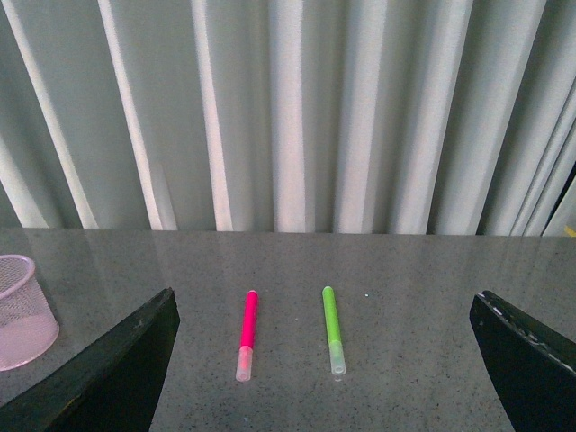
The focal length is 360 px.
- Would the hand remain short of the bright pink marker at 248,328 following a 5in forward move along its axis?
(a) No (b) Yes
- b
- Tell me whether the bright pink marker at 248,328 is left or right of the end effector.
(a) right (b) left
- b
